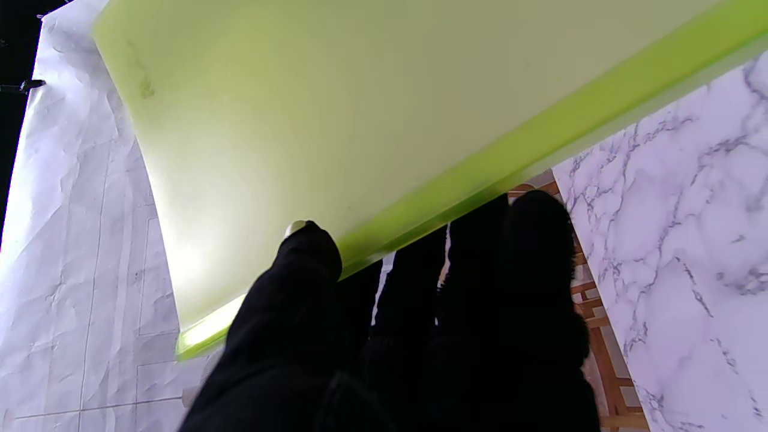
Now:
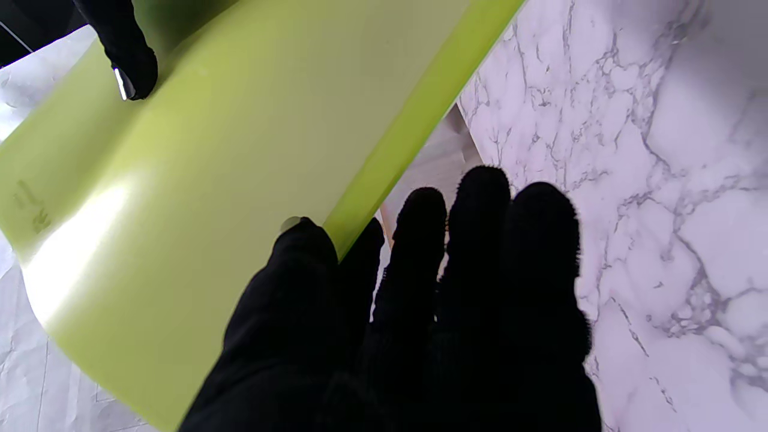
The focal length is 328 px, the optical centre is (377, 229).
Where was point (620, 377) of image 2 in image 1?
[672, 341]
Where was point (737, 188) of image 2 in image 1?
out of view
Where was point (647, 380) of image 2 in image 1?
[706, 342]
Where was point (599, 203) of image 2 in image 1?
[676, 155]
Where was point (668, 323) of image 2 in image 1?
[743, 279]
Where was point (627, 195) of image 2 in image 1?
[714, 143]
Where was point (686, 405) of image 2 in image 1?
[751, 365]
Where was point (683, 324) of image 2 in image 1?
[762, 280]
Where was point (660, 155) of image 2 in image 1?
[764, 93]
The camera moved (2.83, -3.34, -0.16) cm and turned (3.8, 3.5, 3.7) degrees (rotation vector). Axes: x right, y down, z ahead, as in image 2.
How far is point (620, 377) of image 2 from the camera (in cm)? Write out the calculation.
Same point in image 1: (672, 341)
Lens distortion: small
Corrected for the turn = (672, 341) rotated by (-3.8, -3.5, -3.7) degrees = (651, 341)
Parallax in y = 341 - 377 = -36 px
Pixels from centre = 341 - 229 = 112 px
Depth = (focal length × move down - pixels from centre × move ahead) / parallax = (328 × (-3.34) - 112 × (-0.16)) / (-36) = (-1095.52 - (-17.92)) / (-36) = -1077.6 / (-36) = 29.9 cm
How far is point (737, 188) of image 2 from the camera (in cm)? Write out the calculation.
Same point in image 1: out of view, so can't triangulate
Depth ≈ 16.2 cm
